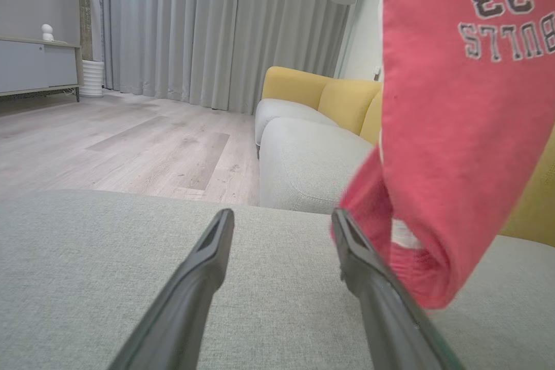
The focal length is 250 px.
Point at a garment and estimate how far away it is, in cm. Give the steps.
Location: (472, 128)
Opposite edges: (382, 95), (536, 163)
Apparent size = √((536 - 382)² + (163 - 95)²) = 168 px
True size ≈ 9.8 cm
Depth = focal length · true size / apparent size = 250 · 9.8 / 168 = 14.6 cm
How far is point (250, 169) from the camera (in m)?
1.591
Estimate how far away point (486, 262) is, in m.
0.365
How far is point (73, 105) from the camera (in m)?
2.173
